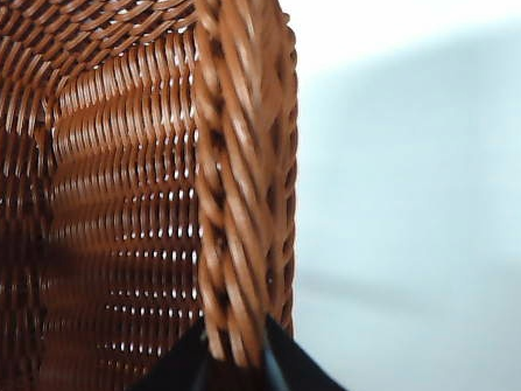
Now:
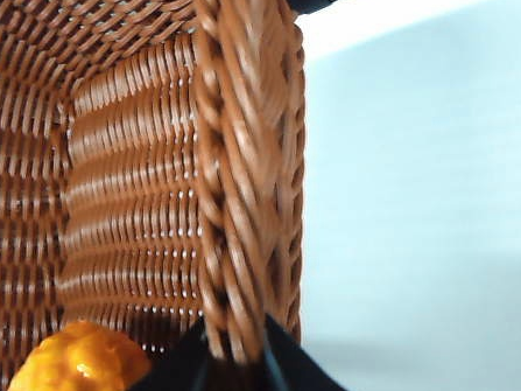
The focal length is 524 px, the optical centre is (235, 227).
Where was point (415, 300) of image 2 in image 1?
out of view
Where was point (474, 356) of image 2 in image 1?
out of view
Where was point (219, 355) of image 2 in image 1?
moved
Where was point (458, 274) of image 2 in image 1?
out of view
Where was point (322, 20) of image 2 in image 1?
out of view
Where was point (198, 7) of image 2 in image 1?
moved
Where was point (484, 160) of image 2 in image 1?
out of view
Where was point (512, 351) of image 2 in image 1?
out of view
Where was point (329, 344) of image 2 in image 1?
out of view
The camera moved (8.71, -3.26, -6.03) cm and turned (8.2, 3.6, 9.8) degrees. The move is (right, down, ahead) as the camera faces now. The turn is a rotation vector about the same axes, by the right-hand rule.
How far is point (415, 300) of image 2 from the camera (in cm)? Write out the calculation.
Match in image 1: out of view, so can't triangulate
Depth by eye ≈ 29.6 cm
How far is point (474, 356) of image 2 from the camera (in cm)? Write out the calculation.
Match in image 1: out of view, so can't triangulate
Depth by eye ≈ 26.7 cm
